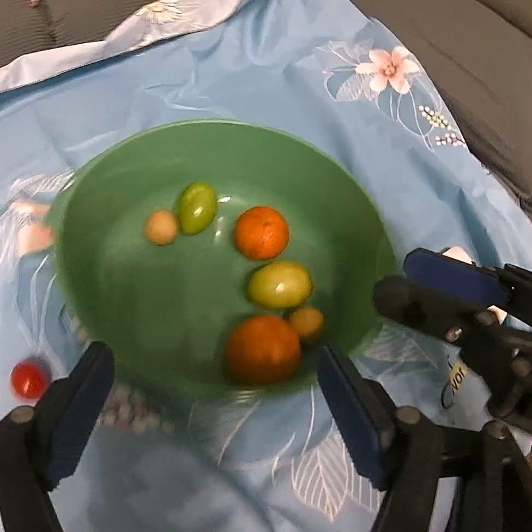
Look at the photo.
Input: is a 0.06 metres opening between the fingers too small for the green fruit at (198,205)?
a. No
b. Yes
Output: a
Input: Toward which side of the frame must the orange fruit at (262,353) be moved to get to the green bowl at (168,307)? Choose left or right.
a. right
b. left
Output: b
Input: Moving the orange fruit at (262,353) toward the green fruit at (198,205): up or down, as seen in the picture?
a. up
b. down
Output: a
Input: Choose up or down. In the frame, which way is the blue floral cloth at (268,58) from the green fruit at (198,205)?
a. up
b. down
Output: a
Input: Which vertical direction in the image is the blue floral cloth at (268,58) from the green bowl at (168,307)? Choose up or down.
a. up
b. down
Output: a
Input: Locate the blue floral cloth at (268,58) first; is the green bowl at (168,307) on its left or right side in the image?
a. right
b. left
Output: b
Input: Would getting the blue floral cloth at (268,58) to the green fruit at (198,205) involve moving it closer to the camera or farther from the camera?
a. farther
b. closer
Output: b
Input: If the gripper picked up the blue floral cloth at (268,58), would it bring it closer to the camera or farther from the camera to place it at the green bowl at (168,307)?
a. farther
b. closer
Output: b
